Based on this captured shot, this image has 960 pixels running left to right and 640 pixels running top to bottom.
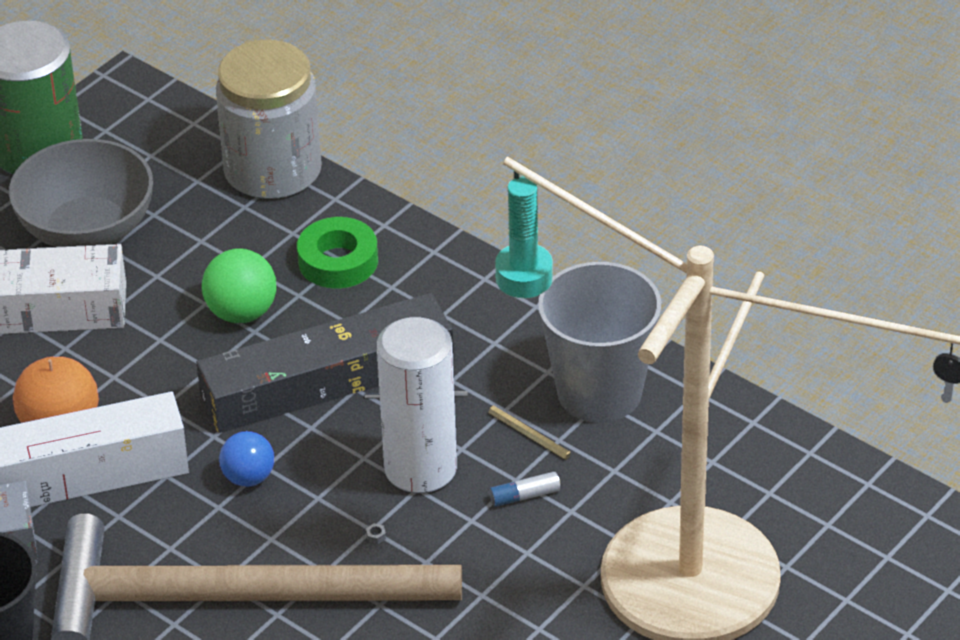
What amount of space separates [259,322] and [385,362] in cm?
24.4

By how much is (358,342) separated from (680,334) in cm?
135.5

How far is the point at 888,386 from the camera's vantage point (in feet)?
12.23

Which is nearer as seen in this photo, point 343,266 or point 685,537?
point 685,537

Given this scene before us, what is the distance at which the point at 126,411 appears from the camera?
241.8 cm

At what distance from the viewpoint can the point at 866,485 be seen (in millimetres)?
2414

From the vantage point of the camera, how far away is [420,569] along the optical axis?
233.1cm

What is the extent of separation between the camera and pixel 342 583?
2327 millimetres

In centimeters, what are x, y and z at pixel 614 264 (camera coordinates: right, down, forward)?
(10.0, -4.1, 245.6)

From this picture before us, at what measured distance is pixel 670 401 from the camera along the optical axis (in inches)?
97.70

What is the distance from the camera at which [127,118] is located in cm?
273.5

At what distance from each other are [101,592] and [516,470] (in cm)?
32.1

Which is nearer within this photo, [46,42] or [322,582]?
[322,582]

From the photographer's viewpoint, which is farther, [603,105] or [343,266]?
[603,105]

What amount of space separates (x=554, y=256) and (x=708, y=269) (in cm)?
176.6

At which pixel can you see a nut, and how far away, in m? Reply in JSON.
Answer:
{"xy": [376, 529], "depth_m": 2.389}

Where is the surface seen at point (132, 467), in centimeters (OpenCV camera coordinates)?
(-25.4, 10.8, 241.9)

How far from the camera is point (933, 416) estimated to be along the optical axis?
12.116 feet
